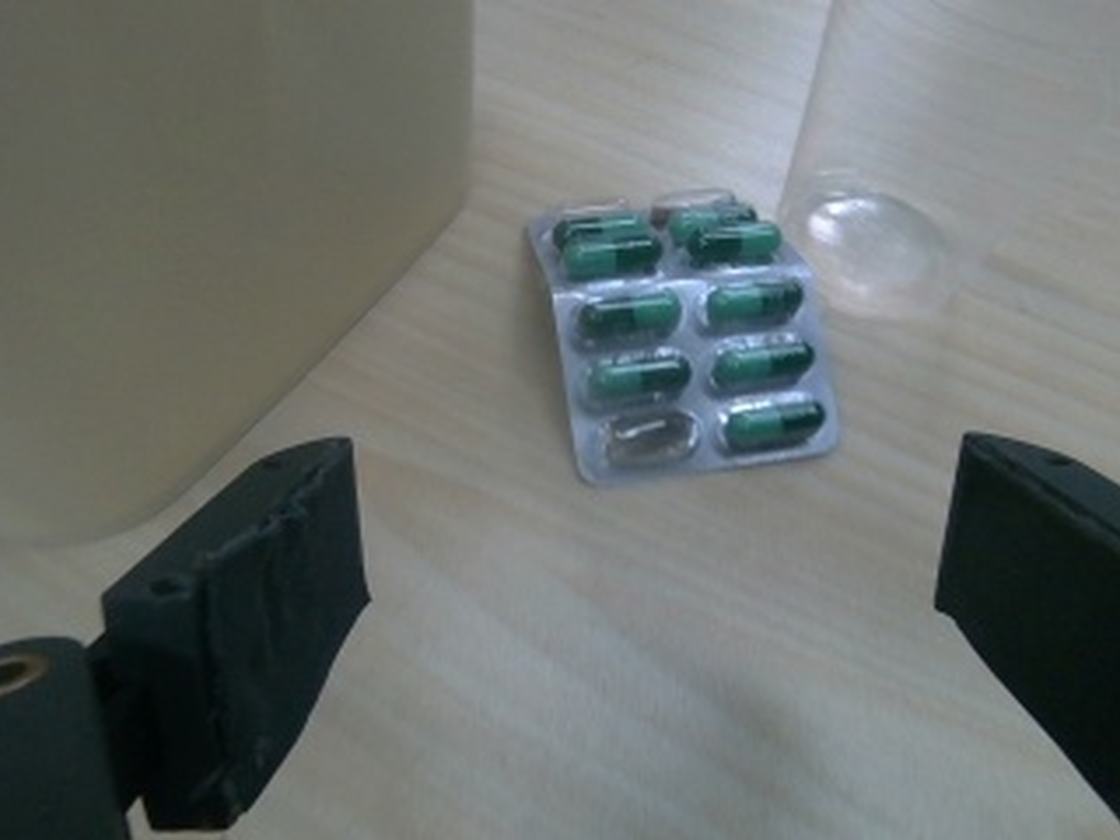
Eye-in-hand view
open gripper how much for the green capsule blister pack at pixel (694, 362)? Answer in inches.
2.2 in

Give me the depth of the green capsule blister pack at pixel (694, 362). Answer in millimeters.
158 mm

